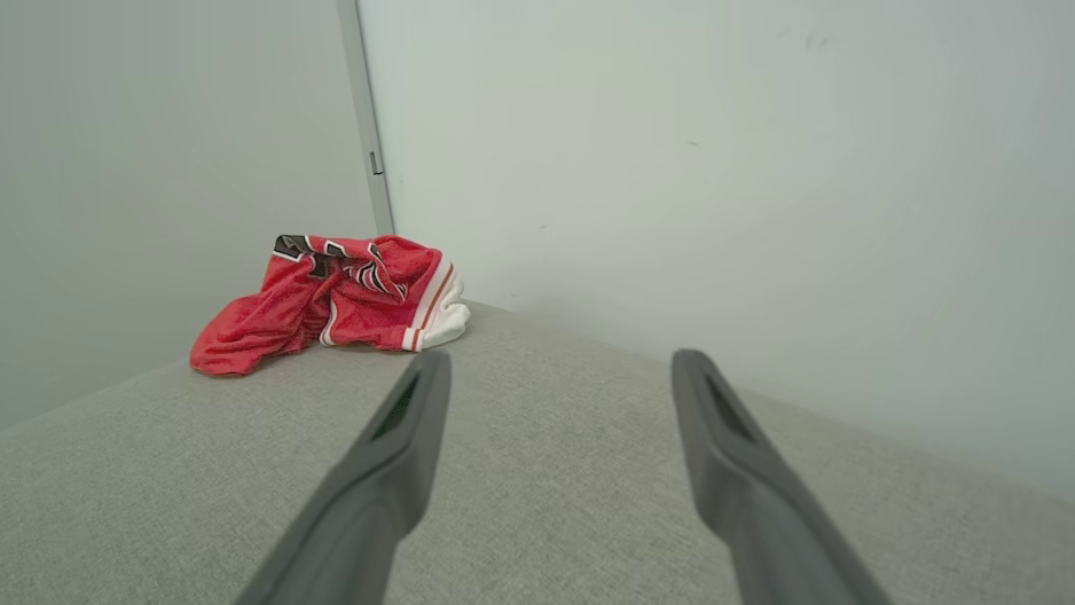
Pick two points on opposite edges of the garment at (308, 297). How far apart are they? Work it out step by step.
Physical size: about 21.7 cm
Edge pixels: (221, 310), (459, 277)
Size in the image = sqrt((459 - 221)^2 + (310 - 277)^2) = 240 px
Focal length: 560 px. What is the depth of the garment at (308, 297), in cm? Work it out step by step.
Distance = focal length * physical size / size in the image = 560 * 21.7 / 240 = 50.6 cm
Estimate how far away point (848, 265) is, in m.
0.504
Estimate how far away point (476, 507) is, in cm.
30.4
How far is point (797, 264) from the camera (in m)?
0.534
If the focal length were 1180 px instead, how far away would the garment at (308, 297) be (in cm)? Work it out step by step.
Distance = focal length * physical size / size in the image = 1180 * 21.7 / 240 = 106.7 cm
